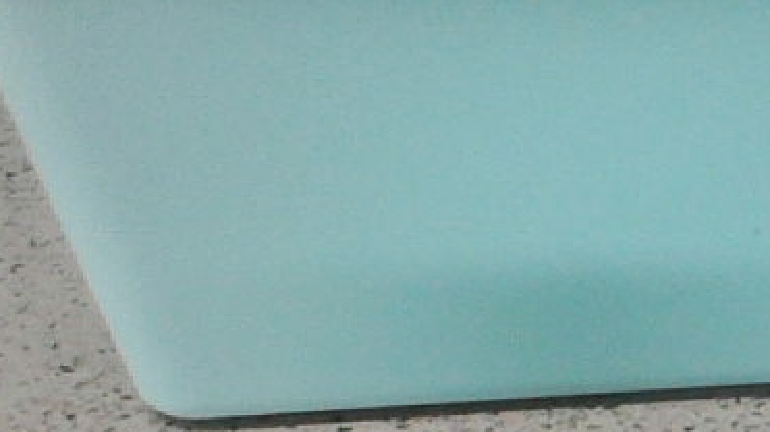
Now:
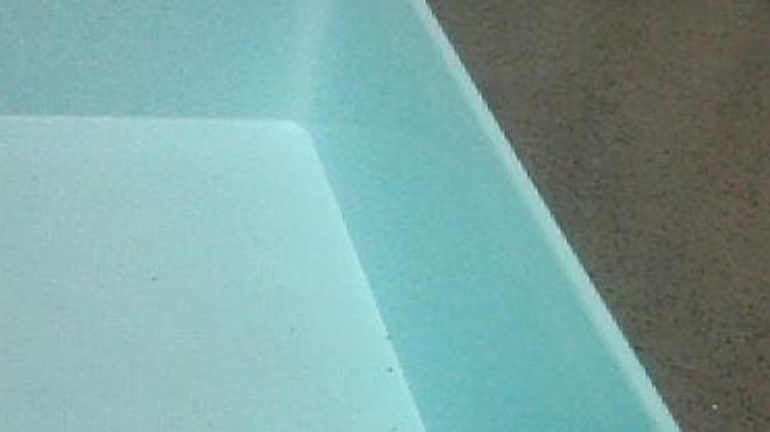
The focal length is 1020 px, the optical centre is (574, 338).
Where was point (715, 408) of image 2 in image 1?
out of view
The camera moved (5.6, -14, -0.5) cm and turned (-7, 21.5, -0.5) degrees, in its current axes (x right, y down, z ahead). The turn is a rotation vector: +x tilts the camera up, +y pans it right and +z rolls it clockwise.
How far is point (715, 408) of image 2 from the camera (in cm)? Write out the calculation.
Same point in image 1: out of view, so can't triangulate
Estimated depth ≈ 37.0 cm
